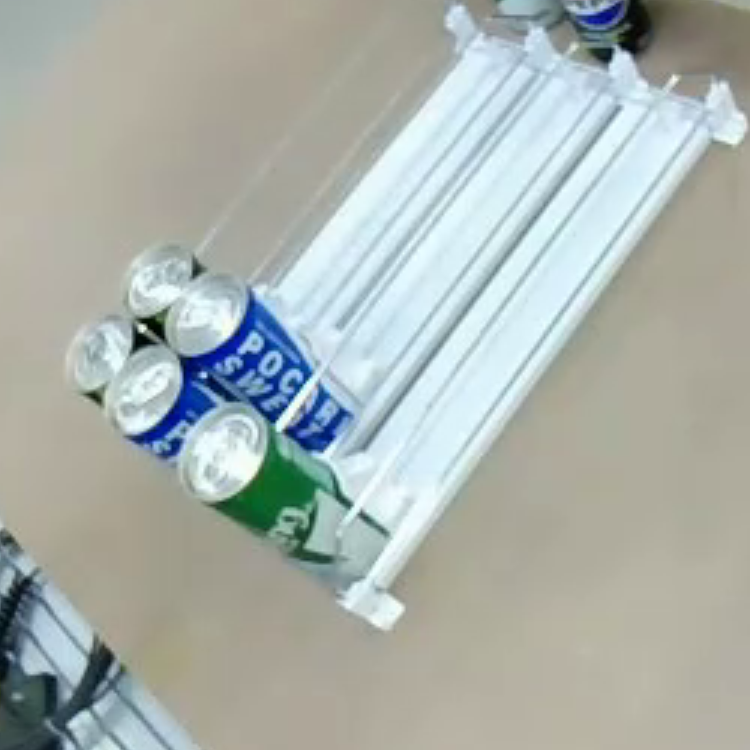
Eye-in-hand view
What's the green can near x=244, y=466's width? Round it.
about 0.05 m
